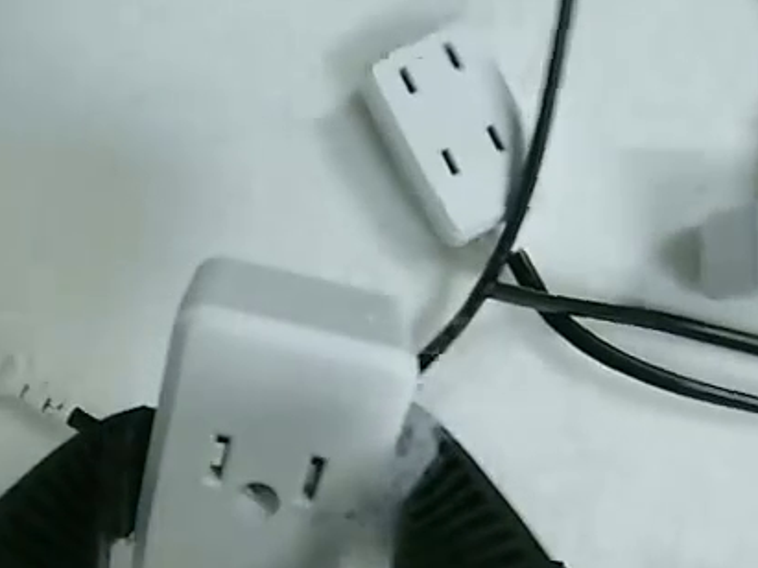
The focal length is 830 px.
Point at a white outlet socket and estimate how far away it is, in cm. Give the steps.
Pixel: (253, 382)
Endpoints: (151, 443), (400, 493)
Size in the image = sqrt((400 - 151)^2 + (493 - 443)^2) = 254 px
True size: about 3.5 cm
Depth = focal length * true size / size in the image = 830 * 3.5 / 254 = 11.4 cm
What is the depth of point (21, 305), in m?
0.236
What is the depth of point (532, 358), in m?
0.216
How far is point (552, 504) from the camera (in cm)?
21.4
